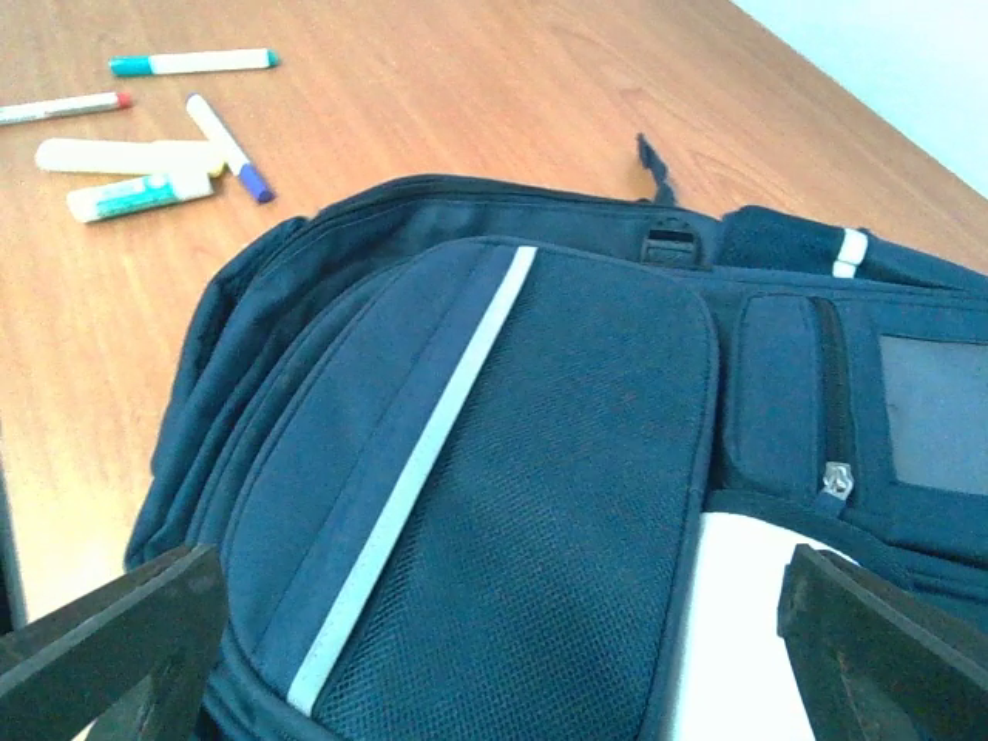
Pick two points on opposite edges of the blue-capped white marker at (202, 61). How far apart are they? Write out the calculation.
Physical size ≈ 12.6 cm
Opposite edges: (110, 67), (278, 57)
Apparent size = √((278 − 110)² + (67 − 57)²) = 168 px
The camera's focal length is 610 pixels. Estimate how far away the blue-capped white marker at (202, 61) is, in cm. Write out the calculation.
Distance = focal length × physical size ÷ apparent size = 610 × 12.6 ÷ 168 = 45.8 cm
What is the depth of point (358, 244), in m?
0.318
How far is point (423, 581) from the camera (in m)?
0.207
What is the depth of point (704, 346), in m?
0.273
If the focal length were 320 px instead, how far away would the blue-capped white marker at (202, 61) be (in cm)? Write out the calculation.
Distance = focal length × physical size ÷ apparent size = 320 × 12.6 ÷ 168 = 24.0 cm
